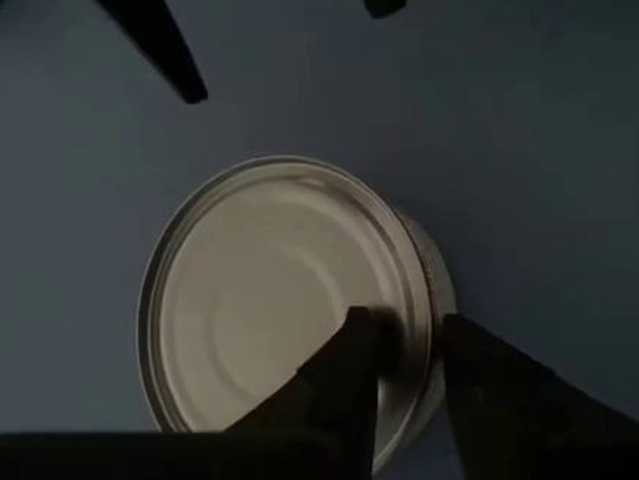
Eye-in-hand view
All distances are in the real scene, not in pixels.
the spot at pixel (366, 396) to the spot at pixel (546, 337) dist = 6.5 centimeters
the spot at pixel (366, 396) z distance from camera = 7.1 centimeters
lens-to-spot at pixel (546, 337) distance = 11.3 centimeters
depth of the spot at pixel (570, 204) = 11.3 centimeters
